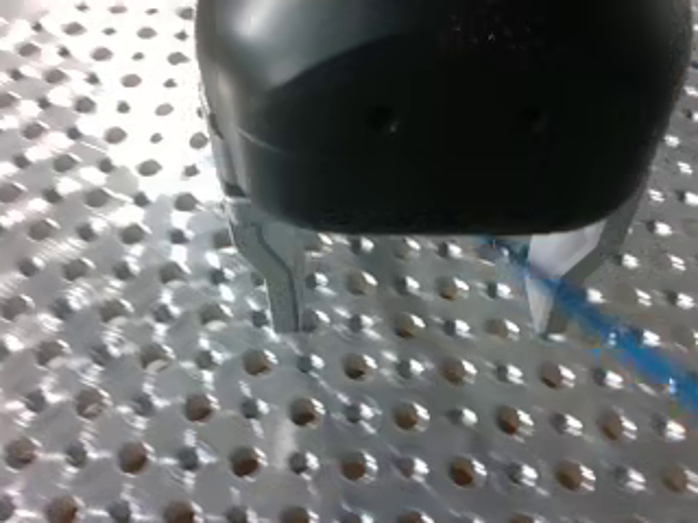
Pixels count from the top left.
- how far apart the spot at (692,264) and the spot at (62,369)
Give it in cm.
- 19.5cm
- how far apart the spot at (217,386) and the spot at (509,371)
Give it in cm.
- 8.3cm
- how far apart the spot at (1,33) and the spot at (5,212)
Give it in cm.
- 9.2cm
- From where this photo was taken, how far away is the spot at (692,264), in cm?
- 21.3cm
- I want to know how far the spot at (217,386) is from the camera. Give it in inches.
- 7.2in
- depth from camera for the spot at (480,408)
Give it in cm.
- 18.1cm
